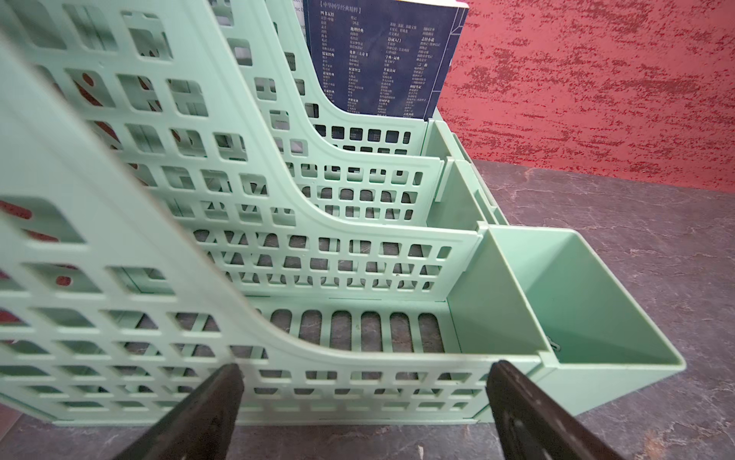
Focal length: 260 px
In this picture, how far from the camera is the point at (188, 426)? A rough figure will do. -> 0.07 m
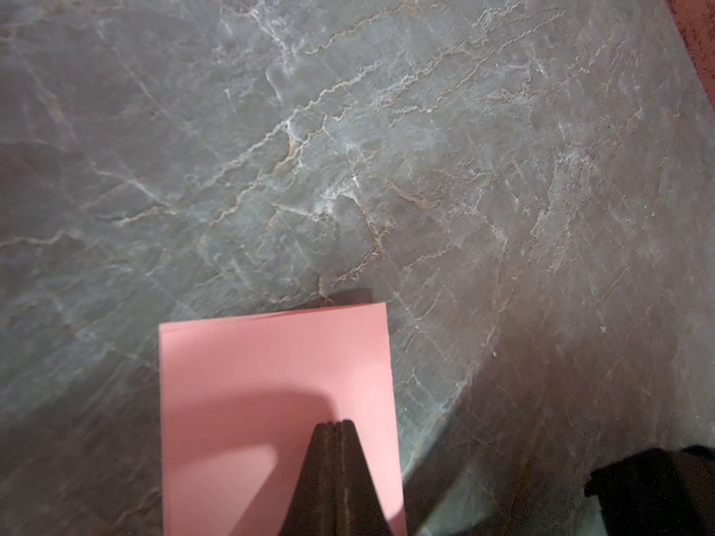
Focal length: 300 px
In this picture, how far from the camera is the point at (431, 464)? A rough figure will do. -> 0.12 m
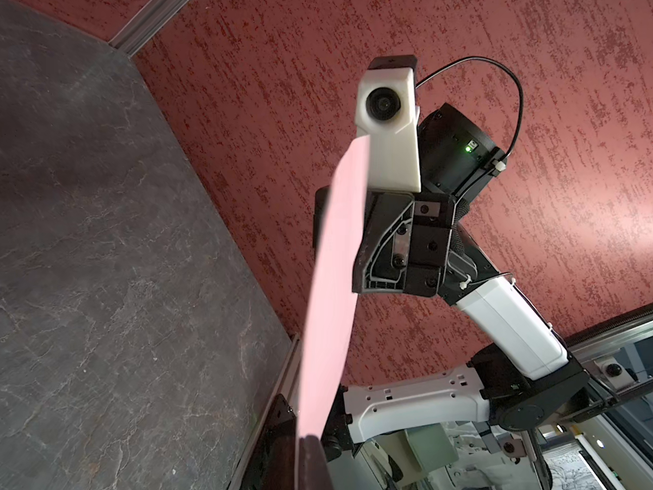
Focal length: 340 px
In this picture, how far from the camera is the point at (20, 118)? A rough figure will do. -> 0.40 m
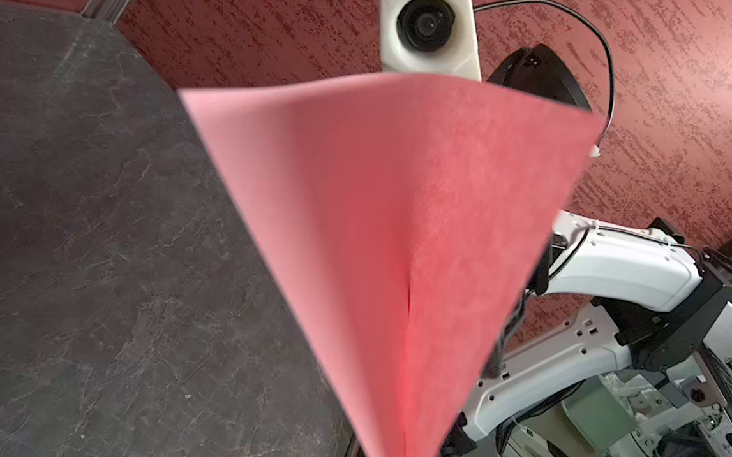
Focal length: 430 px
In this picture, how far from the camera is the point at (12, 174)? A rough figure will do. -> 0.47 m
